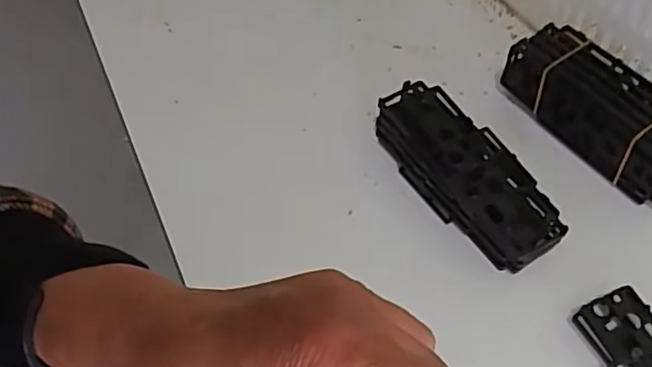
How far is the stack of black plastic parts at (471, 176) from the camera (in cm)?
37.3
